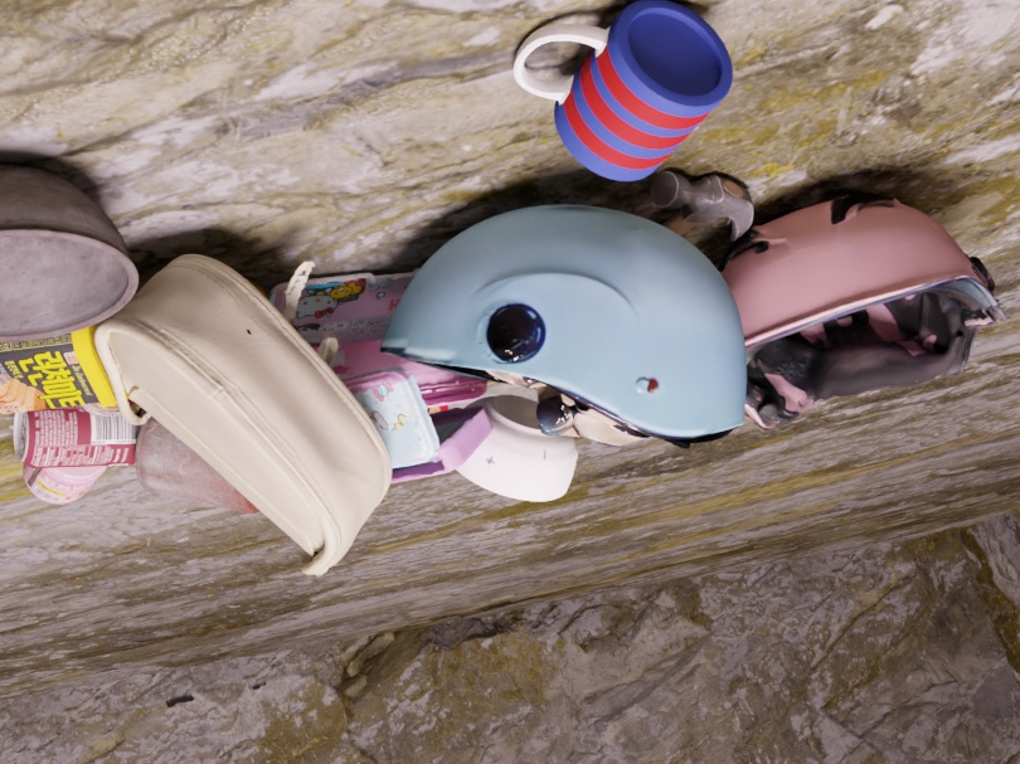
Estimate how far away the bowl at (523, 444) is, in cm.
92.7
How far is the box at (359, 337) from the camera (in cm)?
96.5
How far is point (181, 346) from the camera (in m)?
0.887
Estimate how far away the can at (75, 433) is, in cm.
102.3
